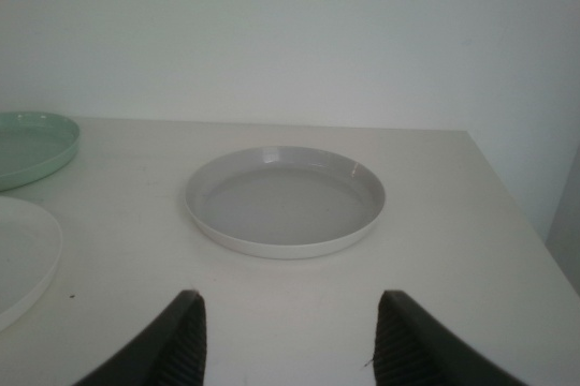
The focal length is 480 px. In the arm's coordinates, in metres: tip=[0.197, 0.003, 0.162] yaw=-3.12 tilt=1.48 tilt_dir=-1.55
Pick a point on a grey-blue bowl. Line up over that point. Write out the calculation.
Grey-blue bowl: pixel (286, 201)
Where the gripper would land: below the image
Gap right in the image: about 0.008 m
Gap up in the image: about 0.328 m
Image right, in the arm's axes = (cos(yaw), sin(yaw)) = (cos(-3.12), sin(-3.12)) = (-1.000, -0.022)
Image up, in the arm's axes = (-sin(yaw), cos(yaw)) = (0.022, -1.000)
Move = gap right * image right + gap up * image up = 0.008 * (-1.000, -0.022) + 0.328 * (0.022, -1.000) = (-0.001, -0.328) m
New position = tip + move = (0.197, 0.003) + (-0.001, -0.328) = (0.196, -0.325) m
Length of the move = sqrt((-0.001)^2 + (-0.328)^2) = 0.328 m
Lined up already (within 0.02 m)? 0.328 >= 0.02, so no
